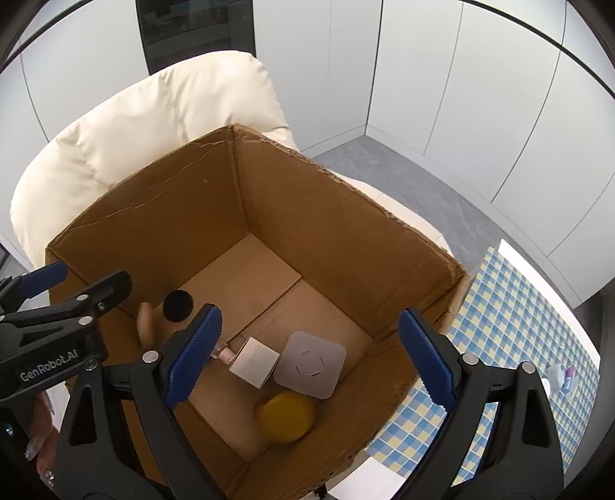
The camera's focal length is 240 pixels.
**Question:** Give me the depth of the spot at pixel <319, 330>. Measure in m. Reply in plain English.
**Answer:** Estimated at 0.324 m.

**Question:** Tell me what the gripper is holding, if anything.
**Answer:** The gripper isn't holding anything; its fingers are open over the carton.

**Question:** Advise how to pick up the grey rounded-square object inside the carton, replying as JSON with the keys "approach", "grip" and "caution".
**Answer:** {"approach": "Reach down through the open top of the carton.", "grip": "Close the fingers gently on two opposite edges.", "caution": "Avoid knocking the carton walls and the items lying next to it."}

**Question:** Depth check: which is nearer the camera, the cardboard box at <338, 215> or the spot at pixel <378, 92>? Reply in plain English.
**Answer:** Going with the cardboard box at <338, 215>.

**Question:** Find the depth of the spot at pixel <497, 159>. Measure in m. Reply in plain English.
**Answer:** About 0.809 m.

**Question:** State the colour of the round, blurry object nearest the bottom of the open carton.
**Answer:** It is a mustard yellow.

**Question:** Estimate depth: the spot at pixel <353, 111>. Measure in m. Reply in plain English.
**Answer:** 1.188 m from the camera.

